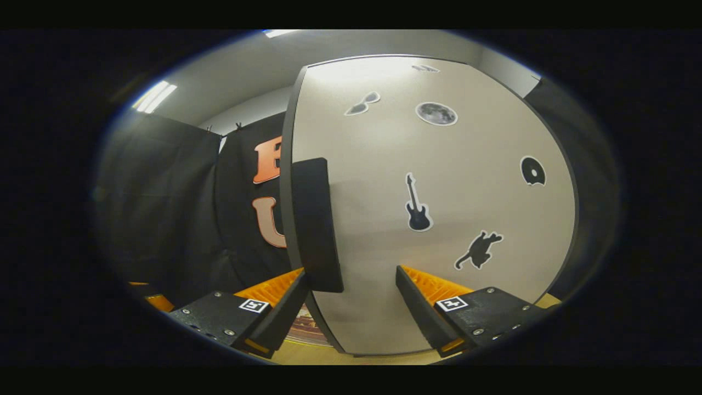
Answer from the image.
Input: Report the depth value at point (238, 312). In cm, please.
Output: Approximately 5.6 cm.
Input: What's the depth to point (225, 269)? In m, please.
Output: Approximately 0.816 m.
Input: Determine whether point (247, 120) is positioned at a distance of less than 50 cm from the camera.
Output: No.
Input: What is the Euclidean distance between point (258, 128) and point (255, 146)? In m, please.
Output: Approximately 0.160 m.
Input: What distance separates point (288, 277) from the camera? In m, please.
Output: Approximately 0.121 m.
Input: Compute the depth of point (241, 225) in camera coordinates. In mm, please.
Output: Approximately 867 mm.
